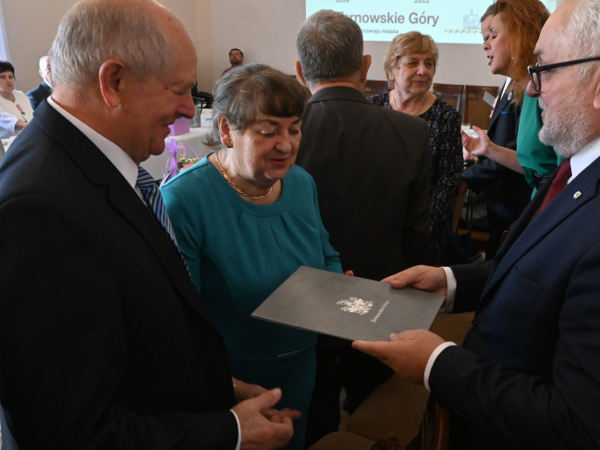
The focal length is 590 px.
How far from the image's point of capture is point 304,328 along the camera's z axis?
3.91 feet

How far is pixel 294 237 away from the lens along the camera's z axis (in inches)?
62.2

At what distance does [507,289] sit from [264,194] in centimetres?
72

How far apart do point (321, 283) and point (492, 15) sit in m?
1.50

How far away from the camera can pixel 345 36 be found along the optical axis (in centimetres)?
195

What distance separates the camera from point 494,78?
7762mm

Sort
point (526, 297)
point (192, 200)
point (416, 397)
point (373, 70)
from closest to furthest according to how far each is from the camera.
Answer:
point (526, 297)
point (192, 200)
point (416, 397)
point (373, 70)

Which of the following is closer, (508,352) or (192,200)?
(508,352)

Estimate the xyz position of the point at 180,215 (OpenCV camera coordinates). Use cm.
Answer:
(-28, -2, 142)

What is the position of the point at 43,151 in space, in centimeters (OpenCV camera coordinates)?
(-39, -11, 95)

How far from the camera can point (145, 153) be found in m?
1.09

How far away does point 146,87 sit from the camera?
1023 millimetres

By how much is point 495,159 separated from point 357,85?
2.90 feet

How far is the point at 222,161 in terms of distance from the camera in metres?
1.55

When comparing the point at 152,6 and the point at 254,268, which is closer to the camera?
the point at 152,6

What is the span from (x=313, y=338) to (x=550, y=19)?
99cm

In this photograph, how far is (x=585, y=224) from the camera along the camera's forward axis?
914 millimetres

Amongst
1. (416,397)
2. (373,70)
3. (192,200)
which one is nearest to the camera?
(192,200)

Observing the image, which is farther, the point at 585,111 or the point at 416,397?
the point at 416,397

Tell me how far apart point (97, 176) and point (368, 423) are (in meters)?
1.11

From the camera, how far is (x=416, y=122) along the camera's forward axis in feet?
6.89

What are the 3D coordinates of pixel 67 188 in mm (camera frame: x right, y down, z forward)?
(-341, -53, 920)

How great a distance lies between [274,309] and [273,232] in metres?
0.32
